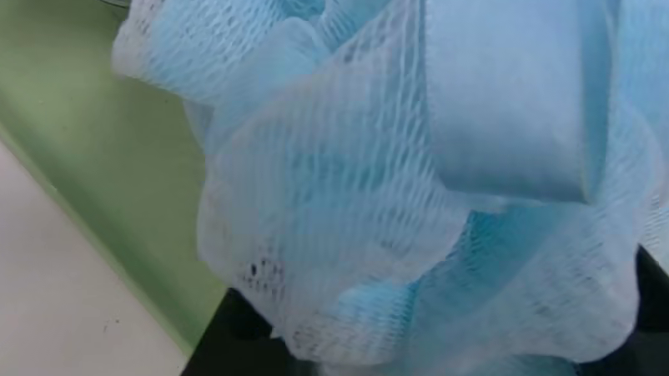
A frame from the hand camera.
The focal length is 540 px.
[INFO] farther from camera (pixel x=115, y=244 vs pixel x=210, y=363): Pixel x=115, y=244
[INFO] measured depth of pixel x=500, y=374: 89 mm
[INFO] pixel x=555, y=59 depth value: 62 mm
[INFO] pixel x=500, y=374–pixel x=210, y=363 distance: 48 mm
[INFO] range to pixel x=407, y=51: 66 mm
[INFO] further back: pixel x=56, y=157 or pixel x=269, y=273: Pixel x=56, y=157
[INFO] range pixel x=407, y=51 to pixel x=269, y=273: 39 mm
